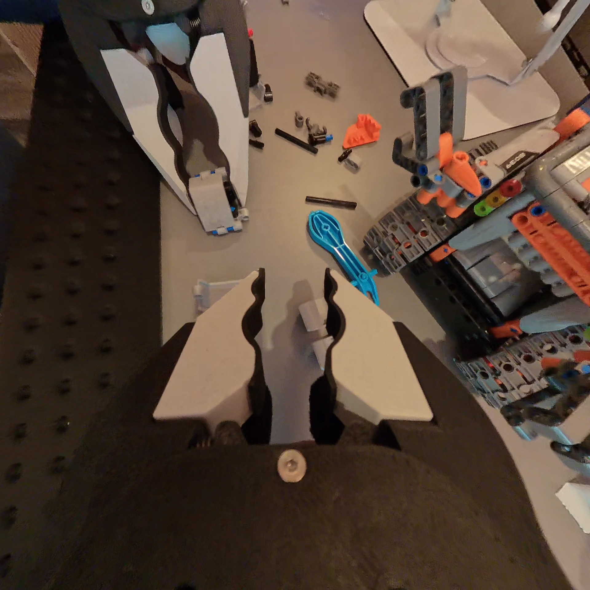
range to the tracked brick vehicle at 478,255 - 17.1 cm
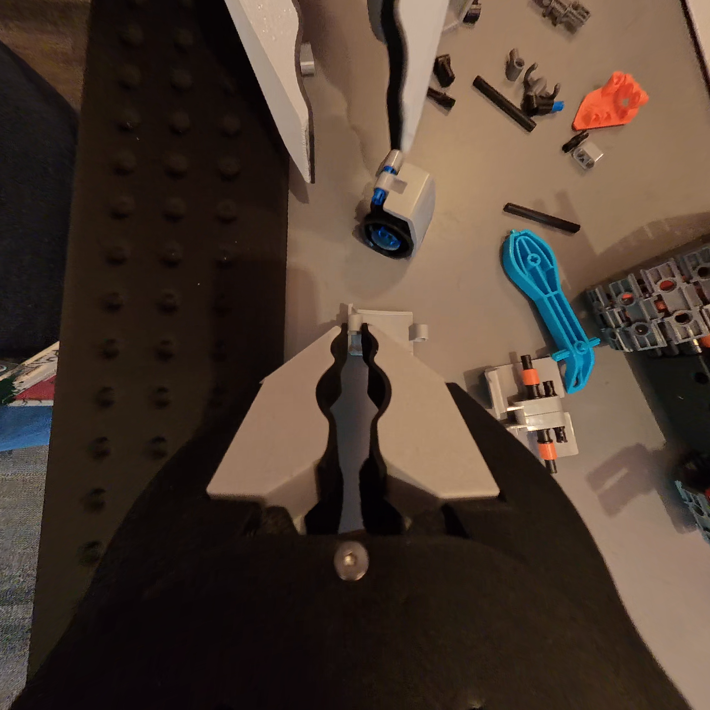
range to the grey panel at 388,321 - 16.0 cm
